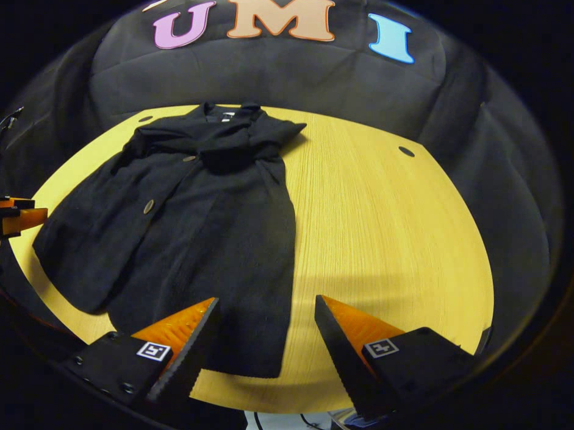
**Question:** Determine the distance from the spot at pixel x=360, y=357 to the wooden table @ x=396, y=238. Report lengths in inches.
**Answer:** 9.3 inches

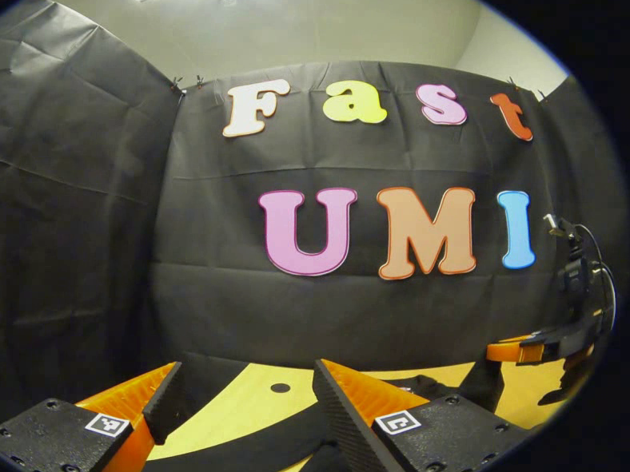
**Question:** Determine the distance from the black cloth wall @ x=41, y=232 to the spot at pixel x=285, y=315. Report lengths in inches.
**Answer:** 29.4 inches

